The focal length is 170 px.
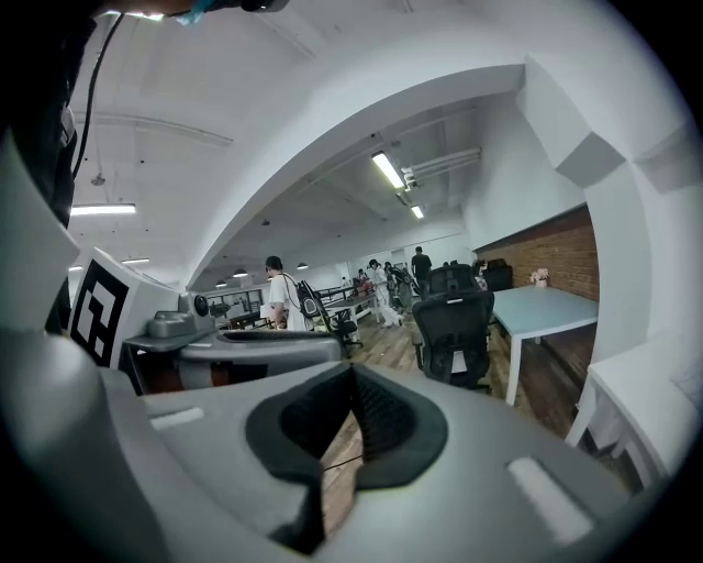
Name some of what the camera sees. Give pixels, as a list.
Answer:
- pale desk (546, 307)

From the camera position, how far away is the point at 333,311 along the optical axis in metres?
3.472

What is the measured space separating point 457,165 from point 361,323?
14.324 feet

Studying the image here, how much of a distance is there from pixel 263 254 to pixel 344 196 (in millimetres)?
3846

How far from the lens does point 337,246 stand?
19.353ft

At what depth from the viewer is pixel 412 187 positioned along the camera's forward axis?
3.141 meters

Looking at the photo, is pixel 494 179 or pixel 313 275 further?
pixel 313 275

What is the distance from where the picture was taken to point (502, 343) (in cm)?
179.9

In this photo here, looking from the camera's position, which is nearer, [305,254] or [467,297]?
[467,297]

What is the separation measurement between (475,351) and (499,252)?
306.1 cm

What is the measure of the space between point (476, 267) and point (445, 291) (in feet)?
14.632

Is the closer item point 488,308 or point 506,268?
point 488,308

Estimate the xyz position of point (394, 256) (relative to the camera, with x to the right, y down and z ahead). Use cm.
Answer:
(142.8, -79.8, 548.1)

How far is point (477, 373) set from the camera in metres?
0.922

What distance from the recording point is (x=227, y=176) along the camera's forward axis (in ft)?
5.505

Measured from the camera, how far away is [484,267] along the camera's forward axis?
9.241 ft

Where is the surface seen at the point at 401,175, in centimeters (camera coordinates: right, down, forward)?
(92.8, -200.2, 278.2)

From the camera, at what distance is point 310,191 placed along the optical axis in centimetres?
362.2
